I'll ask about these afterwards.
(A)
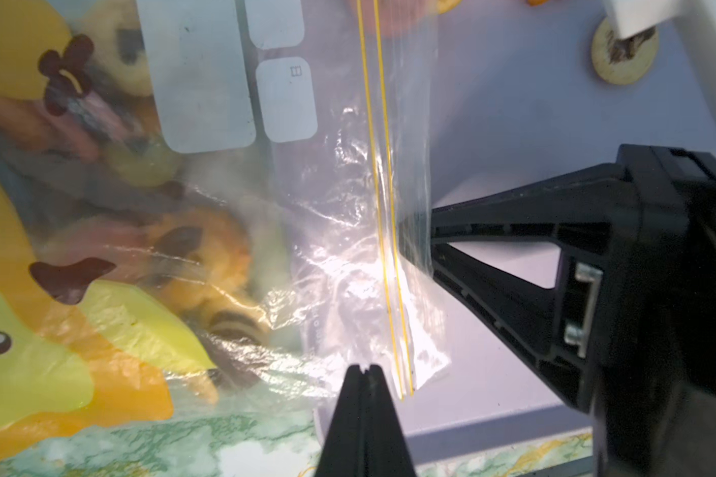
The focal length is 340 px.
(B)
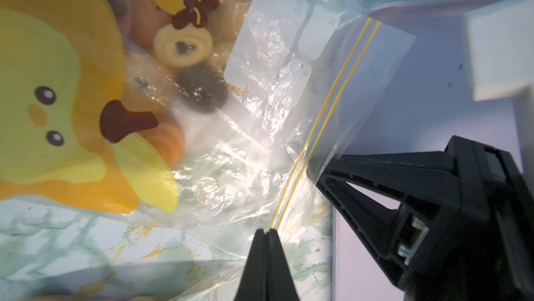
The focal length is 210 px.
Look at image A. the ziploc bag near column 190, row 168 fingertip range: 87 millimeters
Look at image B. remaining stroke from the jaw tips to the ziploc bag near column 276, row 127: 67 millimeters
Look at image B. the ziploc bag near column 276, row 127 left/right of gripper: Right
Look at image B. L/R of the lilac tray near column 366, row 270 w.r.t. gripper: Right
